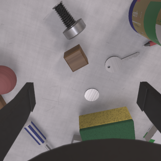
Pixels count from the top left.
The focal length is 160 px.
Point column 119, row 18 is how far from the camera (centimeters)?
Its depth is about 22.3 centimeters.

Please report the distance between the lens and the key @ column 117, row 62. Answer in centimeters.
That's 24.9 centimeters.

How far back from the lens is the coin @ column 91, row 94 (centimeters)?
Maybe 27.5 centimeters.

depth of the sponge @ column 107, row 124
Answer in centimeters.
Close to 26.0 centimeters.

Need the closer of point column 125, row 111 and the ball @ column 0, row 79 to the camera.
I'd say the ball @ column 0, row 79.

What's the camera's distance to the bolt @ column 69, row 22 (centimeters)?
About 20.3 centimeters.

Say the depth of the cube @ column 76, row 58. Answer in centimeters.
About 21.9 centimeters from the camera.

